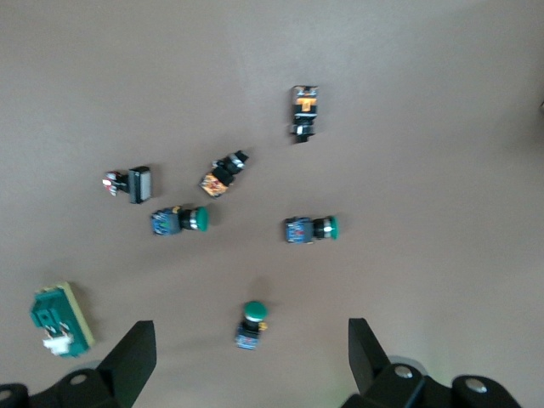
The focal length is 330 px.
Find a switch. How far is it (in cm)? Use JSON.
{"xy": [60, 321], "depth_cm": 50.2}
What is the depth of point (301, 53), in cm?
45.1
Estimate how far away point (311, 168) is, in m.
0.498
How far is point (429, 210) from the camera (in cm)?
52.8
